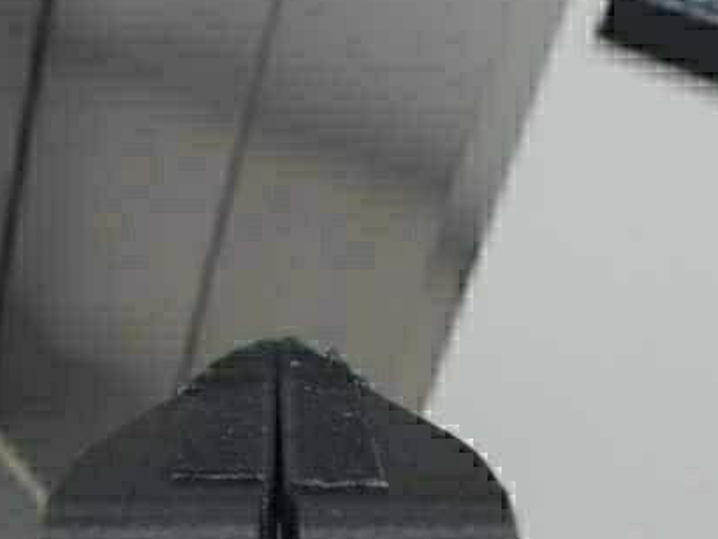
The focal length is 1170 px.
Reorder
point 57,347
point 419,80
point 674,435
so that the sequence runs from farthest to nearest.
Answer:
point 57,347 > point 419,80 > point 674,435

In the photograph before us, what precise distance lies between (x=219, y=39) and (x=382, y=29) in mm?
298

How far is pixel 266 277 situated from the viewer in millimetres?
1531

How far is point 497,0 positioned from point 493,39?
48 millimetres

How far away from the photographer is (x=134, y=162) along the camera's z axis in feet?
5.64

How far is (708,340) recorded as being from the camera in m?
0.84

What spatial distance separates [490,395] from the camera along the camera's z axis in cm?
97.5

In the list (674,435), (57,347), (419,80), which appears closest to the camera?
(674,435)

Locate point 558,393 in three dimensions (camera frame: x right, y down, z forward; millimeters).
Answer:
(158, 98, 929)

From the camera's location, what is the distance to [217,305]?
5.269ft

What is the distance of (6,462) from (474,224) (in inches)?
52.47

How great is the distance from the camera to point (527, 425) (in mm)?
950

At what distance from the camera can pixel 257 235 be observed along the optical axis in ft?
5.05

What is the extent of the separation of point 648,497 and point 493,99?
0.34m

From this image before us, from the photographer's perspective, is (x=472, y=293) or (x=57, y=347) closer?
(x=472, y=293)

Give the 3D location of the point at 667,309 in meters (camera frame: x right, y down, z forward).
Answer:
(0.224, 0.029, 0.860)

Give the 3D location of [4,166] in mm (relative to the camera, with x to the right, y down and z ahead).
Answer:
(-589, -172, 1912)

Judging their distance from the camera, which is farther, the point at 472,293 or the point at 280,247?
the point at 280,247

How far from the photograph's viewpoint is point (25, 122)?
6.283 ft

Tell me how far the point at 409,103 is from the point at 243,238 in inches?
13.29

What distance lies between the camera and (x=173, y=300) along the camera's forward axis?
1.68 metres

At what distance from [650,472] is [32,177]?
132.5 cm

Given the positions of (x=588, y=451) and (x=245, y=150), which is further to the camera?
(x=245, y=150)
